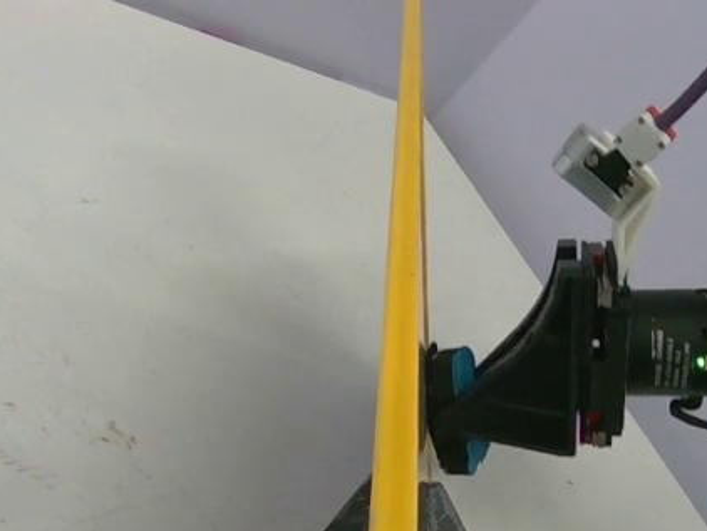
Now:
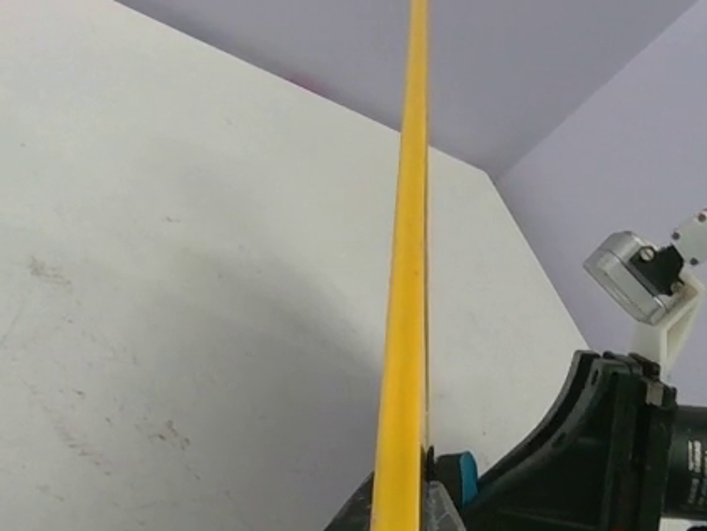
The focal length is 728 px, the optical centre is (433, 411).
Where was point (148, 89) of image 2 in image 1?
[44, 57]
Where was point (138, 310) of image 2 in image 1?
[62, 306]
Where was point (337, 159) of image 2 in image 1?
[262, 113]
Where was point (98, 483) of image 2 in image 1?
[41, 499]
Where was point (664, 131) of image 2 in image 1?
[600, 51]
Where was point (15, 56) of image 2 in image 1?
out of view
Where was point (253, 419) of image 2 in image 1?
[201, 407]
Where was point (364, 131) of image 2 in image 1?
[288, 79]
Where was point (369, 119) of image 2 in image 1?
[292, 65]
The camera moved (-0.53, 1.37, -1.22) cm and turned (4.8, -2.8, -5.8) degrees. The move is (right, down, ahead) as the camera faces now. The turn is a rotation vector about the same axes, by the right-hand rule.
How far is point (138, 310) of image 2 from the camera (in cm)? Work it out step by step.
Same point in image 1: (62, 306)
Lens distortion: small
With the camera's turn undone = (62, 306) rotated by (-4.8, 2.8, 5.8) degrees = (118, 335)
Shift in y = 335 − 310 = 25 px
Pixels from centre = 335 − 411 = -76 px
Depth = (focal length × move down − pixels from centre × move ahead) ÷ shift = (728 × 1.37 − (-76) × (-1.22)) ÷ 25 = (997.36 − 92.72) ÷ 25 = 904.64 ÷ 25 = 36.2 cm
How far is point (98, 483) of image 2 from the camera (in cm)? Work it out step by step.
Same point in image 1: (41, 499)
Lens distortion: small
With the camera's turn undone = (41, 499) rotated by (-4.8, 2.8, 5.8) degrees = (72, 521)
Shift in y = 521 − 483 = 38 px
Pixels from centre = 521 − 411 = 110 px
Depth = (focal length × move down − pixels from centre × move ahead) ÷ shift = (728 × 1.37 − 110 × (-1.22)) ÷ 38 = (997.36 − (-134.2)) ÷ 38 = 1131.56 ÷ 38 = 29.8 cm
